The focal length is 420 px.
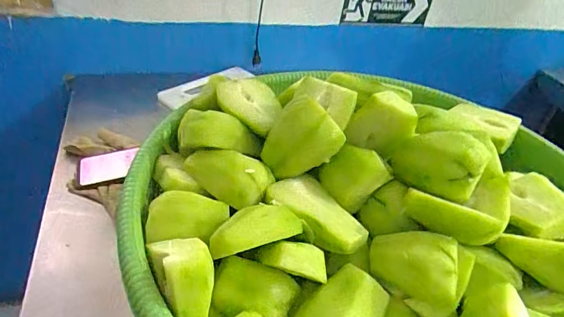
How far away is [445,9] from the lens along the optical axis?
1171 mm

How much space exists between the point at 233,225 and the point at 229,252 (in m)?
0.021

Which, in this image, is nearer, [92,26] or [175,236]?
[175,236]

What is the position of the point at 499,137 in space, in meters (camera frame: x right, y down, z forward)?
(0.251, -0.024, 0.493)

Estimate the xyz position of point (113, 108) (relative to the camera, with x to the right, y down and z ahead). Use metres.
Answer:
(-0.445, -0.131, 1.072)

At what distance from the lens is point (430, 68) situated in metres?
1.352

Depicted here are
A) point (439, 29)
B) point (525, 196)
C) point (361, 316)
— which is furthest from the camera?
point (439, 29)

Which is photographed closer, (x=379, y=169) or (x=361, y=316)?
(x=361, y=316)

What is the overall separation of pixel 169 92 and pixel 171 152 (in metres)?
0.537

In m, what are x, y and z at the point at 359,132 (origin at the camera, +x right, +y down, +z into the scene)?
(0.079, -0.026, 0.428)

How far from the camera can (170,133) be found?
431 mm

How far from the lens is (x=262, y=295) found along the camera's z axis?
32.3 cm

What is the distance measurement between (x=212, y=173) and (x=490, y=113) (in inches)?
14.67

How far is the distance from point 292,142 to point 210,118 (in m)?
0.084

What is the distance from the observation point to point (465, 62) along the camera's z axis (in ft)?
4.465

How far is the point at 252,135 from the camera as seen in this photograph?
1.356ft

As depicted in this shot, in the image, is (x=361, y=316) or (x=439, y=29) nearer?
(x=361, y=316)

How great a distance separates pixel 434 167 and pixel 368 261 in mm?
103

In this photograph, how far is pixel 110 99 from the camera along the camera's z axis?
1058 mm

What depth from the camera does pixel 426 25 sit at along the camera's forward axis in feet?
3.918

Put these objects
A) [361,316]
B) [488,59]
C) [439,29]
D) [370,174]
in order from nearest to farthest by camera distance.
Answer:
[361,316] < [370,174] < [439,29] < [488,59]

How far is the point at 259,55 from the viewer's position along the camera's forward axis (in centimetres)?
109.6

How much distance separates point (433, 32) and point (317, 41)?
0.364m
